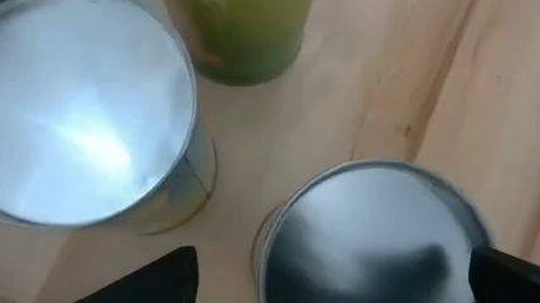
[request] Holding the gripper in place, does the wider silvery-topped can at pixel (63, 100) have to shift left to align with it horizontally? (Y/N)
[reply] N.
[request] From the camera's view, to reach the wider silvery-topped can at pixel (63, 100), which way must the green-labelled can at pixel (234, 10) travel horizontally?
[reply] Left.
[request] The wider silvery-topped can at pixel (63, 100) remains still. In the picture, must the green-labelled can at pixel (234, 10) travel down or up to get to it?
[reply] Down.
